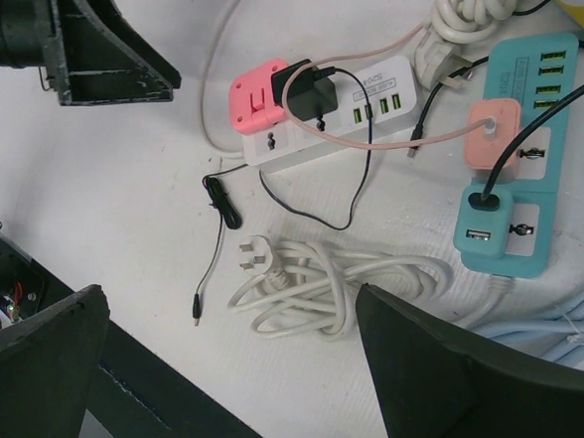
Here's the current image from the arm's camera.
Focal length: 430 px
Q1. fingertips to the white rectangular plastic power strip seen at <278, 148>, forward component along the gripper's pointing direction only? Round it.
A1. 23 cm

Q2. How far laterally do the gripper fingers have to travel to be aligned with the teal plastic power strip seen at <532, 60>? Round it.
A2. right by 19 cm

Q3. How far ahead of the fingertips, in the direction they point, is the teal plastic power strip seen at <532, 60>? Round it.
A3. 18 cm

